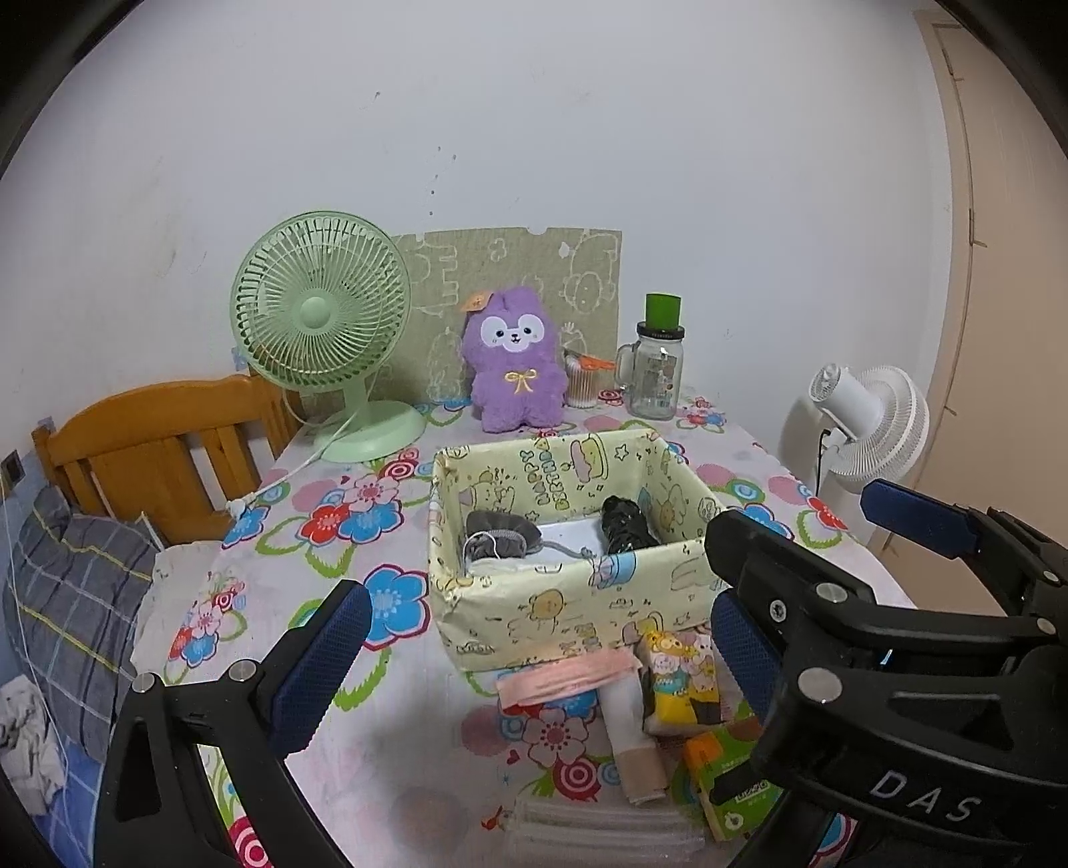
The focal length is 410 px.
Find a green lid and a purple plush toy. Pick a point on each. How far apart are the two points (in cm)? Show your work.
Green lid: pixel (663, 312), depth ≈ 53.0 cm
Purple plush toy: pixel (514, 368), depth ≈ 54.7 cm
Offset in the image plane ≈ 22.5 cm
Depth offset = 54.7 - 53.0 = 1.7 cm
Straight-line distance = sqrt(offset in the image plane^2 + depth offset^2) = sqrt(22.5^2 + 1.7^2) = 22.6 cm
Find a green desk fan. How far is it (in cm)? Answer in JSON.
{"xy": [328, 328], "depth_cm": 37.9}
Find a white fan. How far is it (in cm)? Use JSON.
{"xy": [868, 427], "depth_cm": 61.5}
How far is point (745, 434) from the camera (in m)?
0.57
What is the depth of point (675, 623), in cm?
26.7
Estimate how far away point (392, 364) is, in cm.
63.3
